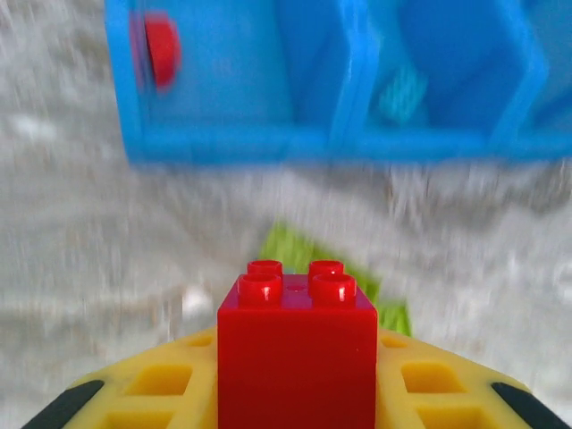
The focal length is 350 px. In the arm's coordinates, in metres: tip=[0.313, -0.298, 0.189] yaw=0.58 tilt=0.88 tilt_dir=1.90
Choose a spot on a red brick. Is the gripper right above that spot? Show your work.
Red brick: pixel (295, 349)
Where the gripper would land: (295, 347)
Offset right in the picture: about -0.008 m
Offset up in the picture: about -0.002 m
Picture right, in the arm's axes = (cos(yaw), sin(yaw)) = (cos(0.58), sin(0.58)) = (0.836, 0.548)
Picture up, in the arm's axes = (-sin(yaw), cos(yaw)) = (-0.548, 0.836)
Move = offset right * picture right + offset up * picture up = -0.008 * (0.836, 0.548) + (-0.002) * (-0.548, 0.836) = (-0.006, -0.006) m
Goal = tip + move = (0.313, -0.298) + (-0.006, -0.006) = (0.307, -0.304) m
Length of the move = sqrt((-0.006)^2 + (-0.006)^2) = 0.008 m
Lined up (within 0.02 m)? 0.008 < 0.02, so yes
